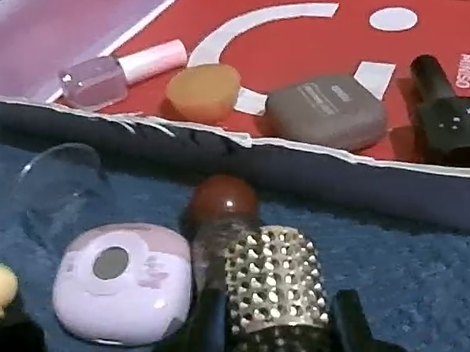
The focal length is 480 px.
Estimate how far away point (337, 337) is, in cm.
10.3
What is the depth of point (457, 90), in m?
0.243
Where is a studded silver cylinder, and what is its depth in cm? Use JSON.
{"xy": [277, 312], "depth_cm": 10.8}
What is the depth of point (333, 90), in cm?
22.2
